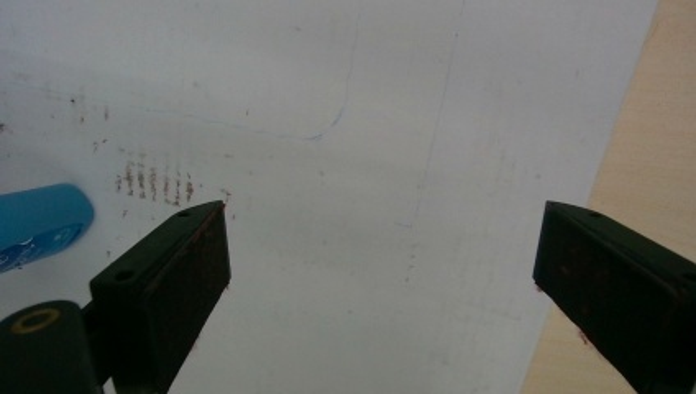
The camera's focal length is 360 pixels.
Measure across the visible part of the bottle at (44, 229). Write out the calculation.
Actual span ~ 5.8 cm
Edges: (37, 189), (49, 255)
Span in the image = sqrt((49 - 37)**2 + (255 - 189)**2) = 67 px
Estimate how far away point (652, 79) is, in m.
0.254
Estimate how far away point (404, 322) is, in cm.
31.0
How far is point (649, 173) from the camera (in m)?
0.268
